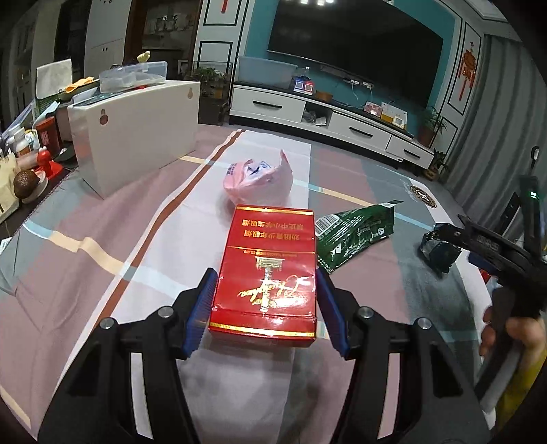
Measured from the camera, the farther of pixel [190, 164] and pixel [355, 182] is pixel [355, 182].
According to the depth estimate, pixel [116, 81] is 16.6 centimeters from the camera.
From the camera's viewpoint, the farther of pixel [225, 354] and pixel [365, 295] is pixel [365, 295].
